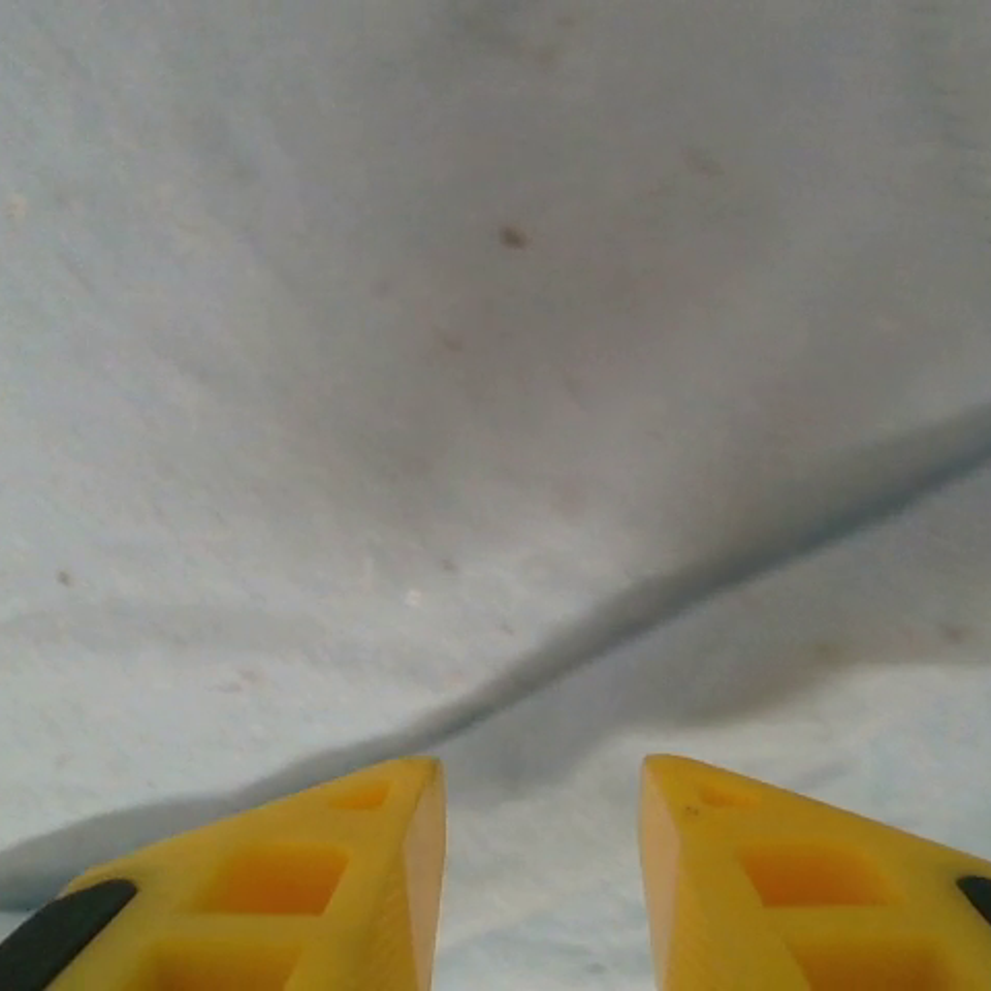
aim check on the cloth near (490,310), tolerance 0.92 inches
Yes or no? no
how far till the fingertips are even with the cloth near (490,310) 1.1 inches
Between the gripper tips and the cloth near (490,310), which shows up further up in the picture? the cloth near (490,310)
